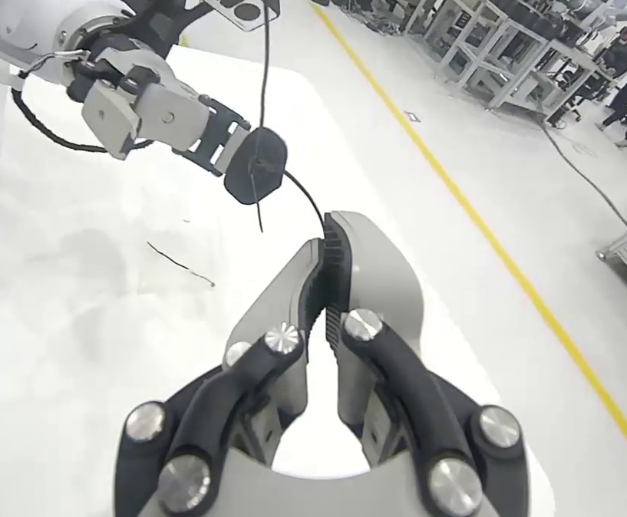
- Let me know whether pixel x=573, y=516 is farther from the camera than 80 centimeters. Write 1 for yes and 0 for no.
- 1
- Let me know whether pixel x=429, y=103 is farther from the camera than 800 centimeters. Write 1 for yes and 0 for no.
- 0
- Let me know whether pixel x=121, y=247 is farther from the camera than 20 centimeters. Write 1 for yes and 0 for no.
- 1
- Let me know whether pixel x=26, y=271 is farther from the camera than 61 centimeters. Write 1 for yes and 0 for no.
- 0
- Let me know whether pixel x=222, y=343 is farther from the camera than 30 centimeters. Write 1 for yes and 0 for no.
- 1
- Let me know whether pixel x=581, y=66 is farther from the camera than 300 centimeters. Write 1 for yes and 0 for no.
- 1
